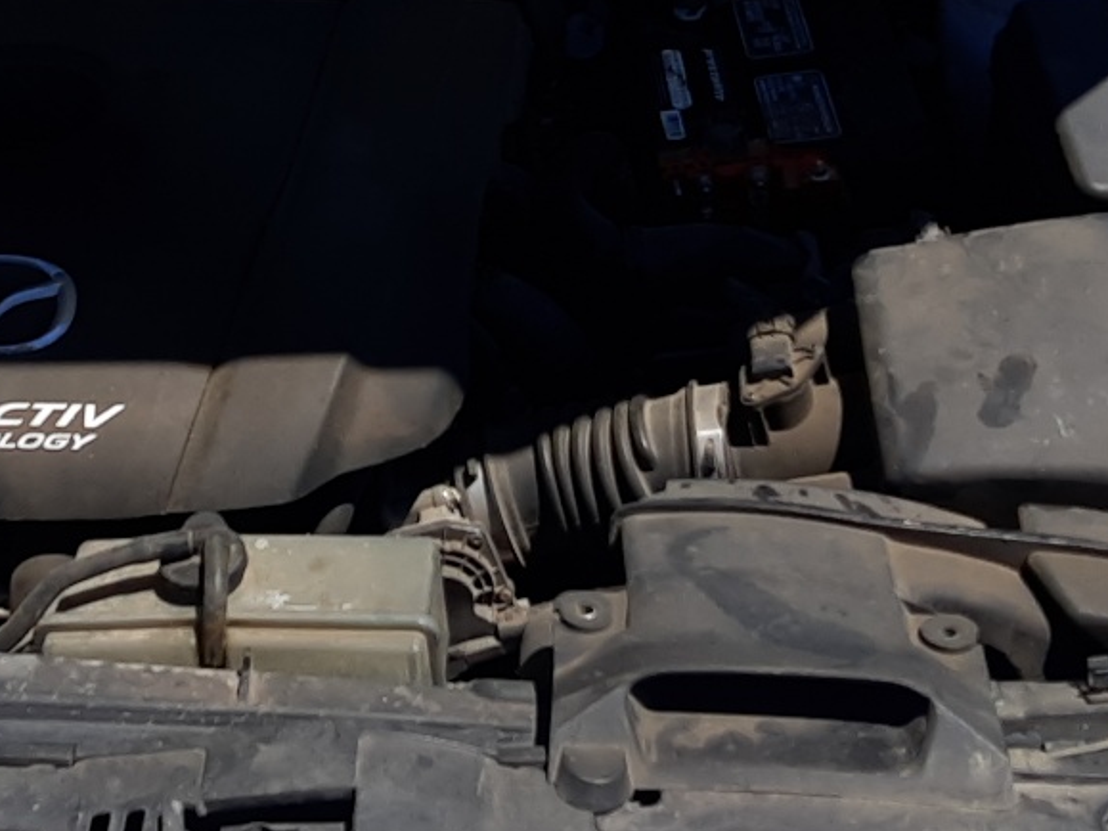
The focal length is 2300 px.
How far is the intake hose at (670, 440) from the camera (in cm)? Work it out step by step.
Opposite edges: (458, 504), (838, 383)
Real size ≈ 21.2 cm
Size in the image = √((838 − 458)² + (504 − 383)²) = 399 px
Depth = focal length × real size ÷ size in the image = 2300 × 21.2 ÷ 399 = 122.2 cm
